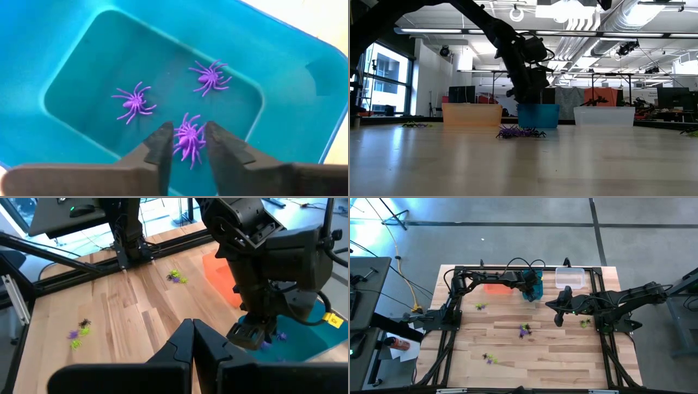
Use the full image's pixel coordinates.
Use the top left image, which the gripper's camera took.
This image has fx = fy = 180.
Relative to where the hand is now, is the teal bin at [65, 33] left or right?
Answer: Left
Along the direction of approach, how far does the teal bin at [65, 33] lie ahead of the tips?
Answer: 0.060 m
